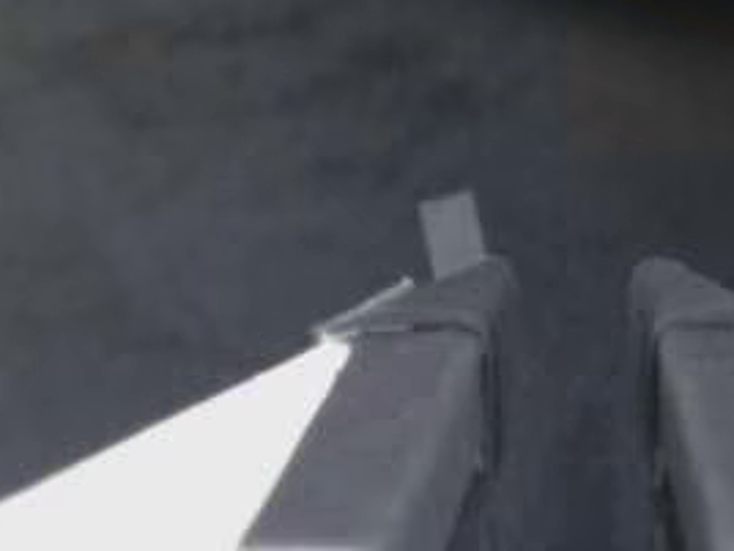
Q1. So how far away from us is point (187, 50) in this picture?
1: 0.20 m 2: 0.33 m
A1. 2

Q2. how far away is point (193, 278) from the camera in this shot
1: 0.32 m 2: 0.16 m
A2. 1

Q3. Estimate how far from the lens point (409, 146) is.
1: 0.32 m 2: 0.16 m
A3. 1

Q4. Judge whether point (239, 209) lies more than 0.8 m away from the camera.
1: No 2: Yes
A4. 1

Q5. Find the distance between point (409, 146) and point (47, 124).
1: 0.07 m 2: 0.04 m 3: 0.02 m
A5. 1

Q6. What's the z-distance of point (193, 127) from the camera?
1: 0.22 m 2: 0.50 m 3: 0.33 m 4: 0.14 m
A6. 3

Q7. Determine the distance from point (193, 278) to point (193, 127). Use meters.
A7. 0.03 m.

